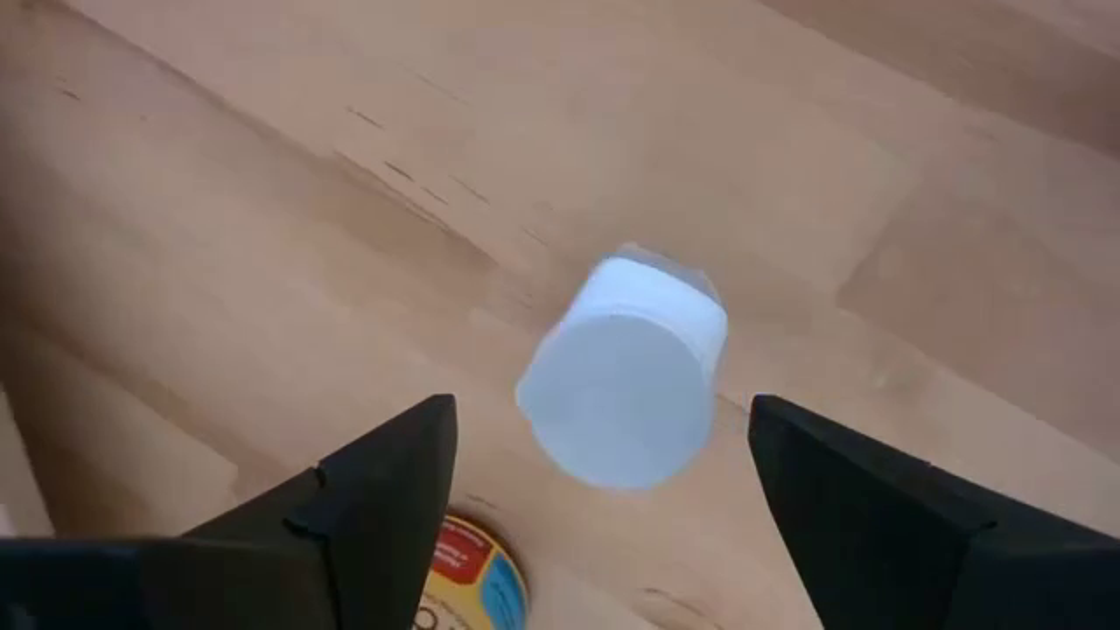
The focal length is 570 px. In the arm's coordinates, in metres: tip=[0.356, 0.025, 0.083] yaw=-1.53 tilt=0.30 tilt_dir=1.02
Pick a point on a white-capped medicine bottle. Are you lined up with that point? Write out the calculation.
White-capped medicine bottle: pixel (623, 392)
Spot straight below the gripper: (616, 403)
Offset right in the image: about 0.001 m
Offset up in the image: about 0.003 m
Image right, in the arm's axes = (cos(yaw), sin(yaw)) = (cos(-1.53), sin(-1.53)) = (0.041, -0.999)
Image up, in the arm's axes = (-sin(yaw), cos(yaw)) = (0.999, 0.041)
Move = offset right * image right + offset up * image up = 0.001 * (0.041, -0.999) + 0.003 * (0.999, 0.041) = (0.003, -0.001) m
Goal = tip + move = (0.356, 0.025) + (0.003, -0.001) = (0.359, 0.024) m
Distance to move = sqrt(0.003^2 + (-0.001)^2) = 0.003 m
Lined up (within 0.02 m)? 0.003 < 0.02, so yes
